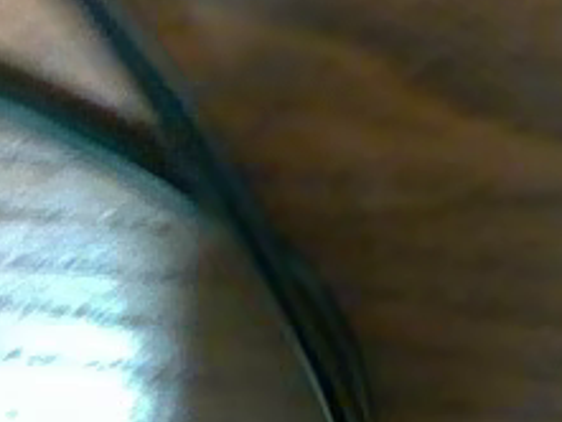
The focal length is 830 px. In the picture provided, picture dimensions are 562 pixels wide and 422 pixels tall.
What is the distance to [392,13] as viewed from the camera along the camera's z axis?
3.28 inches

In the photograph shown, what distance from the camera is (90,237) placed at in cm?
9.1

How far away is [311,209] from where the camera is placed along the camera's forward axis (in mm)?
88

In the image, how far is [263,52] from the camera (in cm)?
8.5

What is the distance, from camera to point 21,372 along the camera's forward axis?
0.10 meters

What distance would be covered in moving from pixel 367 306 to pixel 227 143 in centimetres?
2.3

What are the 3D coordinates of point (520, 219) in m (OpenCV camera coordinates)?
(0.025, 0.001, 0.085)

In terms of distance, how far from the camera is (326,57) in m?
0.09

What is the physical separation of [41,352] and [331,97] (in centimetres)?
4.3

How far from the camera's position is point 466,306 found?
0.287ft

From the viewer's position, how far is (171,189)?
8.9 centimetres

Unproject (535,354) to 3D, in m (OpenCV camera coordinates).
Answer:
(0.028, 0.016, 0.088)

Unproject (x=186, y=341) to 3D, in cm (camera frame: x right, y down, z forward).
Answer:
(-1.0, 1.5, 9.2)

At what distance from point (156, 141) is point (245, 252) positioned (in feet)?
0.05

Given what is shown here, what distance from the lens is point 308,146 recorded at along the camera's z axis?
87mm

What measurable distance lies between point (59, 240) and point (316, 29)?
0.116ft
